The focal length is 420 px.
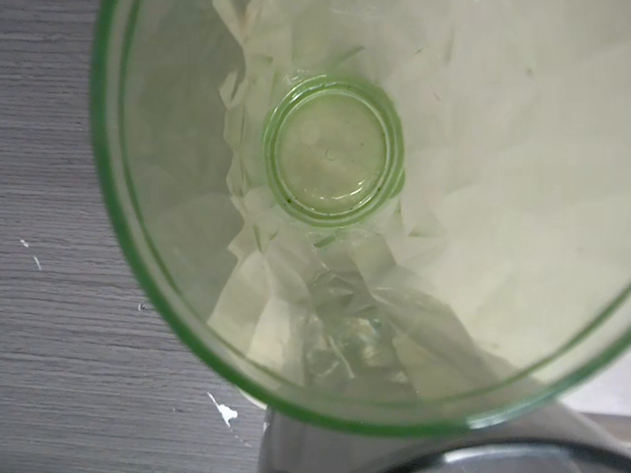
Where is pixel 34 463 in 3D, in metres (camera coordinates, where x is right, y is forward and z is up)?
(-0.158, 0.209, -0.120)

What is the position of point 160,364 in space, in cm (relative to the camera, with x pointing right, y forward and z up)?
(-8.0, 20.5, -6.2)

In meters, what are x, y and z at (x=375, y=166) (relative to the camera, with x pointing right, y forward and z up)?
(0.024, 0.191, 0.027)

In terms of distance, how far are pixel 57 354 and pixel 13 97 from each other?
0.120 meters

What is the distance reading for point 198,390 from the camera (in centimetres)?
20.8

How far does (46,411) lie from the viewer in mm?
205

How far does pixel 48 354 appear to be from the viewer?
7.91 inches

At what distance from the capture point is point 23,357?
20.0 centimetres

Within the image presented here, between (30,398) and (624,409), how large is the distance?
294 millimetres

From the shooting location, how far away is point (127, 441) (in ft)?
0.690

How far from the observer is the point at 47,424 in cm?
20.6

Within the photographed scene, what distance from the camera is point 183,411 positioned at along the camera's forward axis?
0.210 m

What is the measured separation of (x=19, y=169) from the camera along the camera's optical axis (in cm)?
18.7

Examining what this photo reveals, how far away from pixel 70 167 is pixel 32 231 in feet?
0.122

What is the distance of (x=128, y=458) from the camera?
21.2cm
